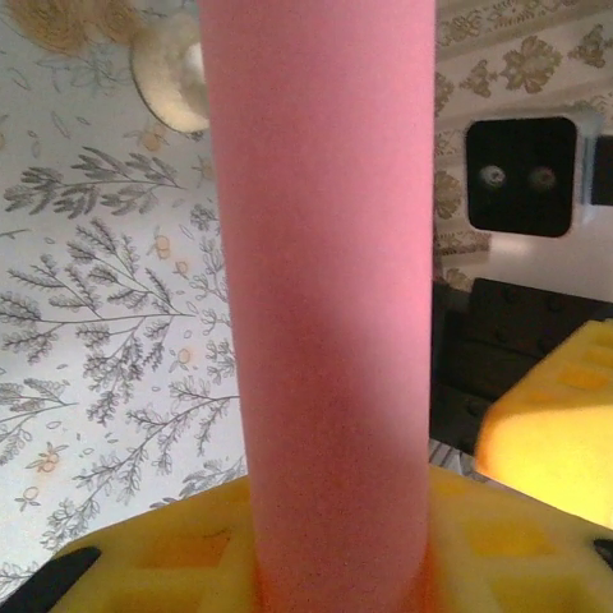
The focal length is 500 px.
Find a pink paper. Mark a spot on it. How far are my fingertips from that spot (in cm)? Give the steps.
Where the fingertips would meet: pixel (346, 489), depth: about 9.4 cm
Pink paper: pixel (322, 86), depth: about 4.3 cm
Forward = object depth - fingertip depth = 4.3 - 9.4 = -5.1 cm
Right of the fingertips: about -0.3 cm
Down from the fingertips: about -5.3 cm
Straight-line distance = sqrt(forward^2 + right^2 + down^2) = sqrt((-5.1)^2 + (-0.3)^2 + (-5.3)^2) = 7.4 cm
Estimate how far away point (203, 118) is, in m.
0.299
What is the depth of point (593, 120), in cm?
15.7
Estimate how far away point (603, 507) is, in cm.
10.9
